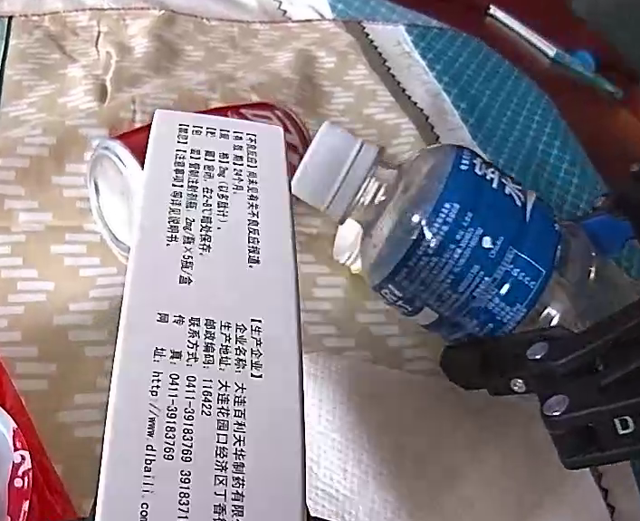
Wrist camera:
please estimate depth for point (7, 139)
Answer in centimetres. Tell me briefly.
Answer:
The depth of point (7, 139) is 24.1 cm.
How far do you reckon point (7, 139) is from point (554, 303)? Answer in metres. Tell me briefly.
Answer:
A straight line from point (7, 139) to point (554, 303) would be 0.251 m long.
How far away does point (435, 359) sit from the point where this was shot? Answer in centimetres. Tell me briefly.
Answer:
The depth of point (435, 359) is 27.0 cm.
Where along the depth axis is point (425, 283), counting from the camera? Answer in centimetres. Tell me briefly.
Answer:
Along the camera's viewing axis, point (425, 283) is 18.0 cm out.
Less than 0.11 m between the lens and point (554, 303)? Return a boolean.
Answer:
False
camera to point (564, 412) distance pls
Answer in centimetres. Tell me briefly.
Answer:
The depth of point (564, 412) is 13.0 cm.
